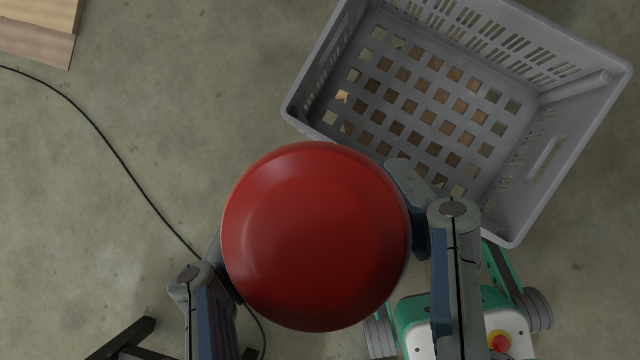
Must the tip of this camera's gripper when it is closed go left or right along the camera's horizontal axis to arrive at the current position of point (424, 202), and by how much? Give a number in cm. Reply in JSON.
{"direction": "right", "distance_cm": 3.4}

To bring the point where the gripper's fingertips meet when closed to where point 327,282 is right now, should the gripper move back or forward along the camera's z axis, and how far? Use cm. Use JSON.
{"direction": "back", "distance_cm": 4.6}

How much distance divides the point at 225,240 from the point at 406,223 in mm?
55

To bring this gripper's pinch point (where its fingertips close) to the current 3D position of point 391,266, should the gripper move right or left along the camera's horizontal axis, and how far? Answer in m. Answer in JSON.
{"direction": "right", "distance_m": 0.021}

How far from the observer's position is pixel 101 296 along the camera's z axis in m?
1.04

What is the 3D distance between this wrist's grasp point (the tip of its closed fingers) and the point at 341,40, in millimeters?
456

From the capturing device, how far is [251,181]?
0.08m

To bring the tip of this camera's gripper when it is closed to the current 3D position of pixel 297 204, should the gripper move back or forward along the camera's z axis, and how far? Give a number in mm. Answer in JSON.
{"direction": "back", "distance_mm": 46}

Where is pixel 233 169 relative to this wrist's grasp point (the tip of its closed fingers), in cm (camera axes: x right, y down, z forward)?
(-30.2, -5.1, 84.9)

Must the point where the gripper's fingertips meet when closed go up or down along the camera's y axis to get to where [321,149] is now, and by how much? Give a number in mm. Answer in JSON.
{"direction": "up", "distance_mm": 23}

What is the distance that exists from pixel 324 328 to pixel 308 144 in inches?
2.20

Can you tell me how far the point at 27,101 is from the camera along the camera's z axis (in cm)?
103.2

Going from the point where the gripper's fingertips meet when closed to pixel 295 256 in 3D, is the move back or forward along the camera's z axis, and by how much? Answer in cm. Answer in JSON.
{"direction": "back", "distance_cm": 4.6}

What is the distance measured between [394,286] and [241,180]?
2.20 inches

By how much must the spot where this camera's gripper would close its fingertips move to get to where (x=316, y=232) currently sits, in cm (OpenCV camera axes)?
(-0.1, 0.1, -4.6)

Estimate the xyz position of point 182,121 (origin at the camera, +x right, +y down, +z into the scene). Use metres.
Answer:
(-0.483, -0.206, 0.984)

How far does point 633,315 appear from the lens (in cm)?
88.4

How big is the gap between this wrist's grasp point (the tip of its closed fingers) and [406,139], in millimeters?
476

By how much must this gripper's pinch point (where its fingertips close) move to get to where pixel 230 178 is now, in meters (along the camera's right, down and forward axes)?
(-0.313, -0.020, 0.852)

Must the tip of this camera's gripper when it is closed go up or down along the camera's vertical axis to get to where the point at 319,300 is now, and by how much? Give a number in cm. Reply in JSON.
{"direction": "down", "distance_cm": 2.0}
